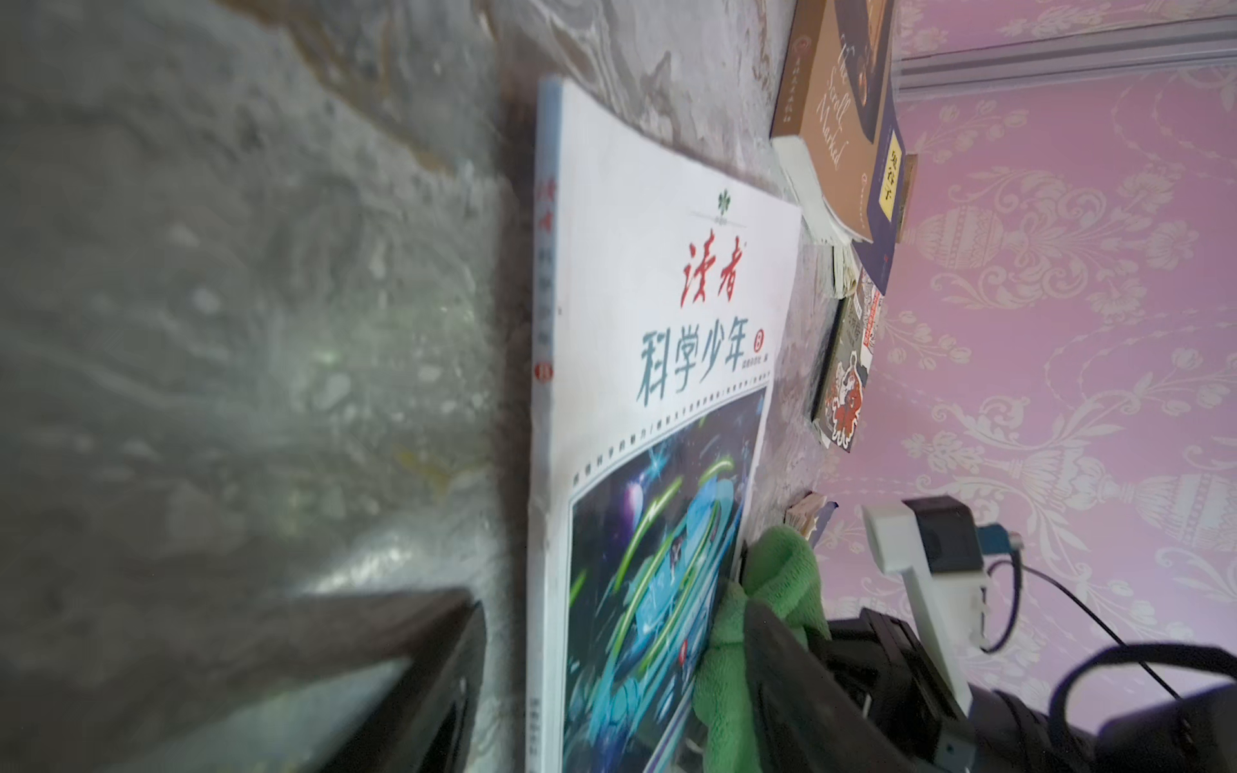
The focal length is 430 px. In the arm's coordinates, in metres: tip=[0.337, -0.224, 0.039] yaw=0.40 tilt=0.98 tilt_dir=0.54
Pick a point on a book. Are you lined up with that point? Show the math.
Book: at (667, 248)
Going straight down, the gripper lands at: (544, 582)
Offset right in the image ≈ 0.060 m
Offset up in the image ≈ 0.070 m
Image right, in the arm's axes = (cos(yaw), sin(yaw)) = (cos(0.40), sin(0.40)) = (0.921, 0.389)
Image up, in the arm's axes = (-sin(yaw), cos(yaw)) = (-0.389, 0.921)
Move = offset right · image right + offset up · image up = 0.060 · (0.921, 0.389) + 0.070 · (-0.389, 0.921) = (0.028, 0.088) m
New position = tip + move = (0.337, -0.224) + (0.028, 0.088) = (0.365, -0.136) m
Length of the move = √(0.028² + 0.088²) = 0.092 m
Lined up (within 0.02 m)? 0.092 ≥ 0.02, so no
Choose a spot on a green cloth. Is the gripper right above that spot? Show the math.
Green cloth: at (779, 575)
Going straight down, the gripper lands at: (544, 582)
Offset right in the image ≈ 0.164 m
Offset up in the image ≈ -0.112 m
Image right, in the arm's axes = (cos(yaw), sin(yaw)) = (cos(0.40), sin(0.40)) = (0.921, 0.389)
Image up, in the arm's axes = (-sin(yaw), cos(yaw)) = (-0.389, 0.921)
Move = offset right · image right + offset up · image up = 0.164 · (0.921, 0.389) + (-0.112) · (-0.389, 0.921) = (0.195, -0.039) m
New position = tip + move = (0.337, -0.224) + (0.195, -0.039) = (0.532, -0.263) m
Length of the move = √(0.195² + (-0.039)²) = 0.199 m
Lined up (within 0.02 m)? 0.199 ≥ 0.02, so no
